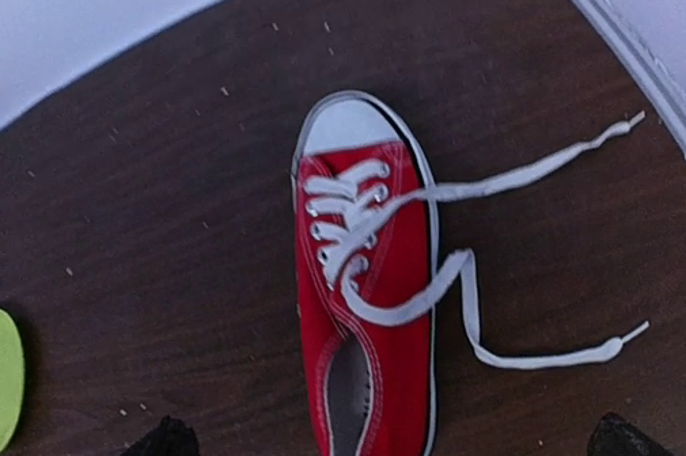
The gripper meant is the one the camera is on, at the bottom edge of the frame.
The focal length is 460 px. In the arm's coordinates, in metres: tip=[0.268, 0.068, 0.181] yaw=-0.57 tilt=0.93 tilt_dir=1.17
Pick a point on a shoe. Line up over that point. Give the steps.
Shoe: at (367, 194)
Spot straight below the gripper: (461, 439)
Offset right in the image ≈ -0.039 m
Offset up in the image ≈ 0.137 m
Image right, in the arm's axes = (cos(yaw), sin(yaw)) = (cos(-0.57), sin(-0.57)) = (0.842, -0.540)
Image up, in the arm's axes = (-sin(yaw), cos(yaw)) = (0.540, 0.842)
Move = offset right × image right + offset up × image up = -0.039 × (0.842, -0.540) + 0.137 × (0.540, 0.842) = (0.041, 0.136) m
New position = tip + move = (0.268, 0.068) + (0.041, 0.136) = (0.309, 0.204) m
Distance to move = √(0.041² + 0.136²) = 0.142 m
Lined up before the move (within 0.02 m)? 0.142 ≥ 0.02, so no
